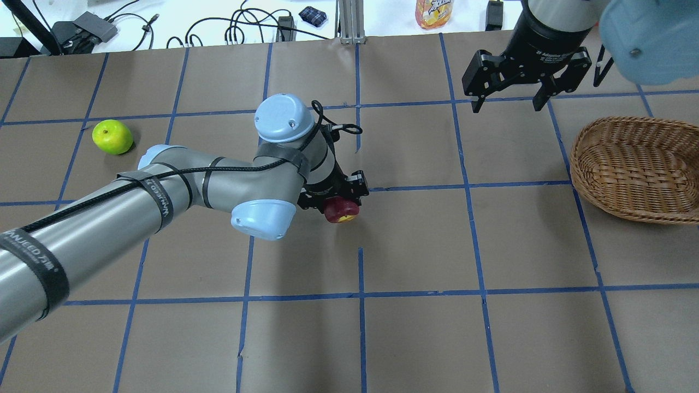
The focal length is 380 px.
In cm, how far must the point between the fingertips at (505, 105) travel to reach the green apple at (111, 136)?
86.7
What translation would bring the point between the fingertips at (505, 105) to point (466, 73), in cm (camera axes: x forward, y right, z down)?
-6.2, -7.7, -2.7
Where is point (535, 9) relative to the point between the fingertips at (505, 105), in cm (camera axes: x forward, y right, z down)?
-17.0, -3.7, -6.0
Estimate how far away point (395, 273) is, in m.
0.800
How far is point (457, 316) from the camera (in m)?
0.757
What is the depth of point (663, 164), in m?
0.850
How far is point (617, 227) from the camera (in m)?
0.813
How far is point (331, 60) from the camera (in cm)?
104.7
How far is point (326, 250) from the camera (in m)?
0.829
